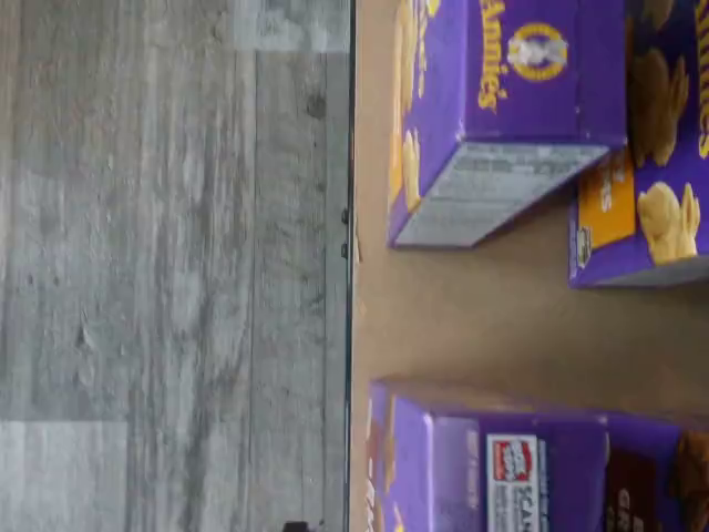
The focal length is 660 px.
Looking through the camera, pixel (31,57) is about 44.6 cm away.
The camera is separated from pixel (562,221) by 38.0 cm.
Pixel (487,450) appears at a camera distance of 16.8 cm.
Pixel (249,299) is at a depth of 43.8 cm.
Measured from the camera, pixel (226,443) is 42.7 cm away.
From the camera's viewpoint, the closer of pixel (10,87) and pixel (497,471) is pixel (497,471).
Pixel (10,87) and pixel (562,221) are 36.3 cm apart.
